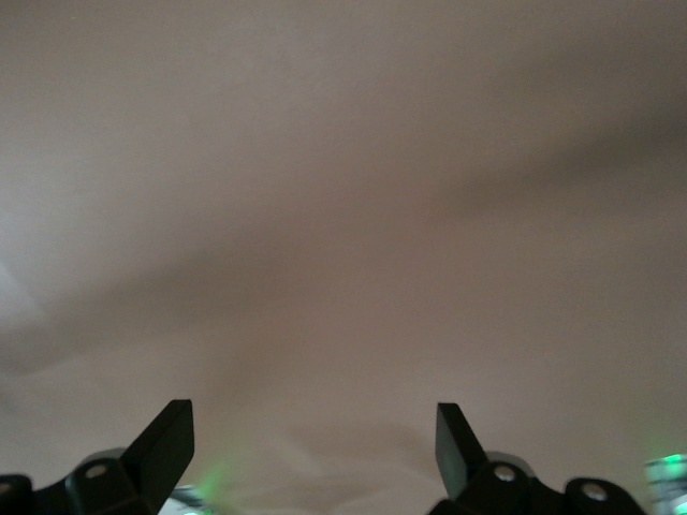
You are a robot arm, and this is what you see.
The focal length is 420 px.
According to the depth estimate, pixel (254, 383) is 25.9 inches from the camera.
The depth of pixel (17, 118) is 20.4 inches.
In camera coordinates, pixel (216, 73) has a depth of 17.0 inches.
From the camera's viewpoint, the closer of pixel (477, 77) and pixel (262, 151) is pixel (477, 77).
